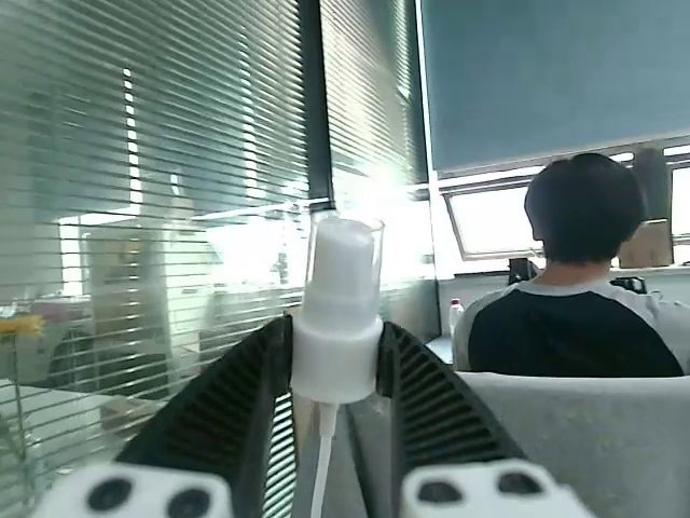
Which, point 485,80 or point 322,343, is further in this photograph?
point 485,80

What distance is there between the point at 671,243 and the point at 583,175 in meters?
1.09

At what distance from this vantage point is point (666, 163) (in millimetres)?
1612

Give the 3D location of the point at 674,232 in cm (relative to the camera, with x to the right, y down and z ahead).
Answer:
(107.6, -9.1, 164.2)

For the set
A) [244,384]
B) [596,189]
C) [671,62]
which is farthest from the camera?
[671,62]

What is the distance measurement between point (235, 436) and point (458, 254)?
199.0cm

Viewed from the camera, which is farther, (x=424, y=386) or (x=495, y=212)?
(x=495, y=212)

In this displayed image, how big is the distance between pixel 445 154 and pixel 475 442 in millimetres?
1878

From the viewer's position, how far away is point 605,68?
5.246 ft

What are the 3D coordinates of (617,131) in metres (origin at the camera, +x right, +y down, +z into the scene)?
(0.866, -0.423, 1.610)

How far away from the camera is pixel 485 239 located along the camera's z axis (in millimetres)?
1985

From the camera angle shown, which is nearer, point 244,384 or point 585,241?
point 244,384

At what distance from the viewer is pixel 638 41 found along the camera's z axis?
155.0 cm

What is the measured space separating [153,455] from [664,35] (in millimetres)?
1902

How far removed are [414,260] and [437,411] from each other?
1.78 m

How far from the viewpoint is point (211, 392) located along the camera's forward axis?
0.10m

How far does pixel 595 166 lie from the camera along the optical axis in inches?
32.00

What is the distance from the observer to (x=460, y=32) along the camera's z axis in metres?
1.78

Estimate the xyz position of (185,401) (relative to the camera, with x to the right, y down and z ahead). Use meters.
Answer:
(-0.033, 0.028, 0.095)

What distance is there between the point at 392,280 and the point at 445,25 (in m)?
0.96

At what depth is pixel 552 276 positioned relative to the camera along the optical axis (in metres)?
0.85

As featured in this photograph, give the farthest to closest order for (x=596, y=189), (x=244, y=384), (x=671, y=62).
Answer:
(x=671, y=62) > (x=596, y=189) > (x=244, y=384)

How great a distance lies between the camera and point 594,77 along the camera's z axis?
63.64 inches
